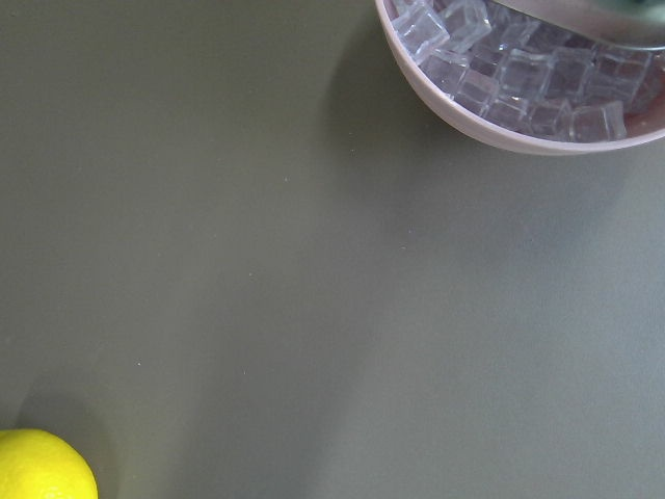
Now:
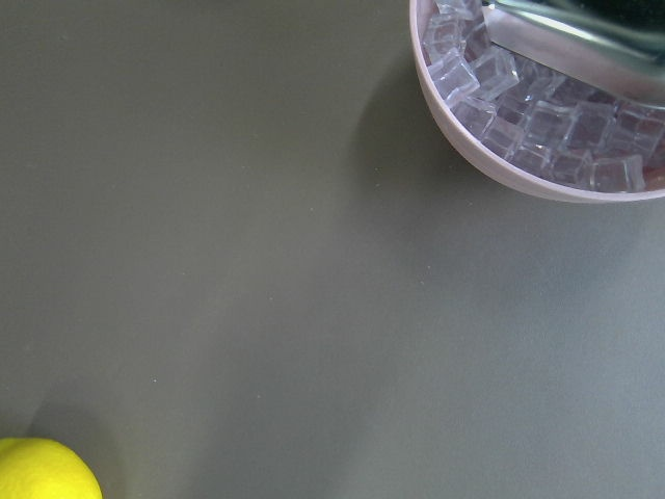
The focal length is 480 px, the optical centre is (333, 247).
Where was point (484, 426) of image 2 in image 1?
[473, 388]
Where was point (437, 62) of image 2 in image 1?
[404, 14]
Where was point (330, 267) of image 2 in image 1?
[309, 238]
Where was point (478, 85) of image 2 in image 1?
[448, 37]
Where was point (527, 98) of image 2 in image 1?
[501, 47]
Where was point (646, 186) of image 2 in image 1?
[628, 133]
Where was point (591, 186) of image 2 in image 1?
[571, 137]
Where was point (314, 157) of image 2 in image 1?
[285, 125]
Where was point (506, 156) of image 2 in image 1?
[481, 111]
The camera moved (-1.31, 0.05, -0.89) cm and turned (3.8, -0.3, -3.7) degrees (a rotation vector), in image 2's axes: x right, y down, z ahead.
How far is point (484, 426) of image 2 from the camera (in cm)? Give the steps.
Same point in image 1: (473, 388)
Lens distortion: small
Corrected for the turn = (473, 388) rotated by (-3.8, 0.3, 3.7) degrees = (468, 433)
Parallax in x = 468 - 484 = -16 px
Pixels from centre = 468 - 333 = 135 px
Depth = (focal length · move right - pixels from centre · move ahead) / parallax = (480 · (-1.31) - 135 · (-0.89)) / (-16) = (-628.8 - (-120.15)) / (-16) = -508.65 / (-16) = 31.8 cm
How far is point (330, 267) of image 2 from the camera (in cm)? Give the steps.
Same point in image 1: (309, 238)
Lens distortion: small
Corrected for the turn = (309, 238) rotated by (-3.8, 0.3, 3.7) degrees = (311, 268)
Parallax in x = 311 - 330 = -19 px
Pixels from centre = 311 - 333 = -22 px
Depth = (focal length · move right - pixels from centre · move ahead) / parallax = (480 · (-1.31) - (-22) · (-0.89)) / (-19) = (-628.8 - 19.58) / (-19) = -648.38 / (-19) = 34.1 cm
